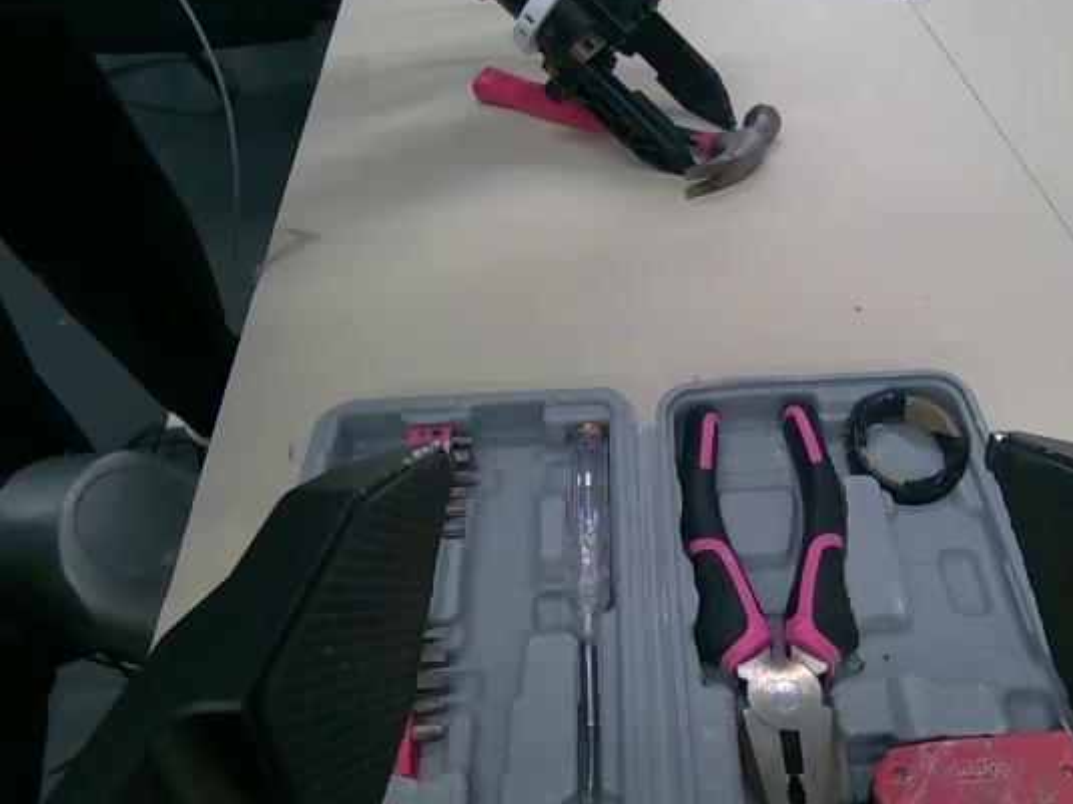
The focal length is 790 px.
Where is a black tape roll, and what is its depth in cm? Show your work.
Pixel: (885, 408)
Edge pixels: (853, 409), (957, 480)
Apparent size = √((957 - 853)² + (480 - 409)²) = 126 px
True size ≈ 4.4 cm
Distance = focal length · true size / apparent size = 790 · 4.4 / 126 = 27.6 cm
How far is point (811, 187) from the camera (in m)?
0.411
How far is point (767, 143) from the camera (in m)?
0.425
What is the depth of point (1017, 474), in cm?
9.4
